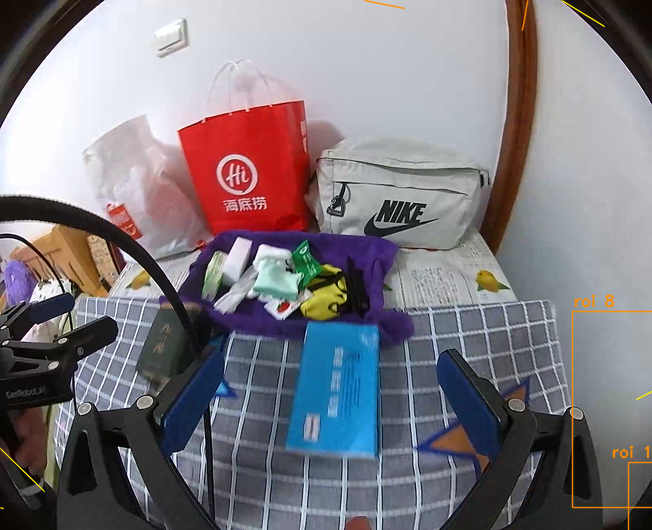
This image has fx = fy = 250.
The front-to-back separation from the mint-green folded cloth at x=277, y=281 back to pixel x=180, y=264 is 11.3cm.
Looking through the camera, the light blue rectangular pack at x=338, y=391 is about 23.5cm away.
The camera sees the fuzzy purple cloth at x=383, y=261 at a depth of 40.8cm.
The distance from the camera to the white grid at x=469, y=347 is 31.3cm.
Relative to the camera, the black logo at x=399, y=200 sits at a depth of 42.6cm.
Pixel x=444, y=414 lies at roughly 25.4cm from the camera.
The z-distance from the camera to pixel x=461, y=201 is 42.5cm.
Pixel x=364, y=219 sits 44.6cm from the camera.
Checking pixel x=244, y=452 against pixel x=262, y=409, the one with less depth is pixel x=244, y=452.
